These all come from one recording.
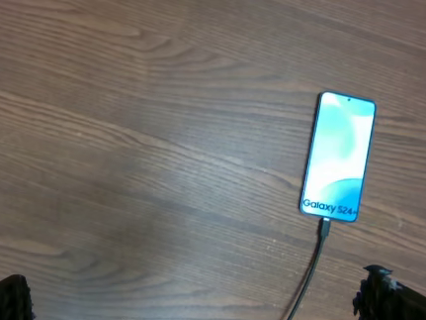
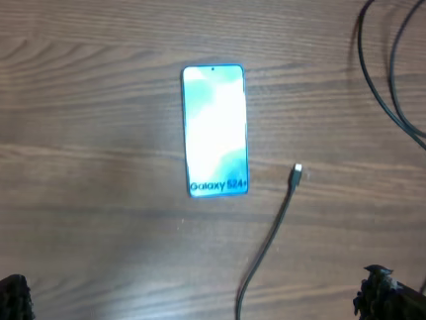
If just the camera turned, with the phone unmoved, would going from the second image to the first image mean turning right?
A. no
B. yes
A
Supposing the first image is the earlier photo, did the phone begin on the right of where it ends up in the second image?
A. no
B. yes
B
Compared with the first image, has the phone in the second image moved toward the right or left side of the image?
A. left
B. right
A
